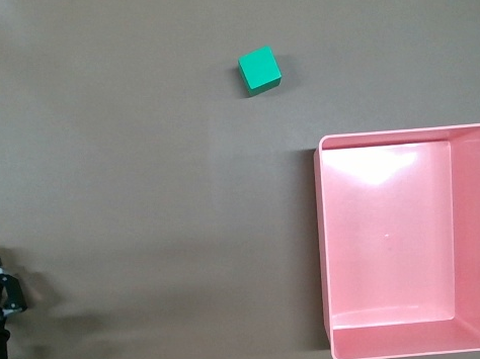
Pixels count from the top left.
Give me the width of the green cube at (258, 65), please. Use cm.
roughly 5.1 cm
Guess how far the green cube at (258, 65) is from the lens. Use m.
roughly 0.572 m
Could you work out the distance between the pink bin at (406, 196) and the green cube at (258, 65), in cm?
roughly 31.0 cm
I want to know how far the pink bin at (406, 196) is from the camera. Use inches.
roughly 24.8 in
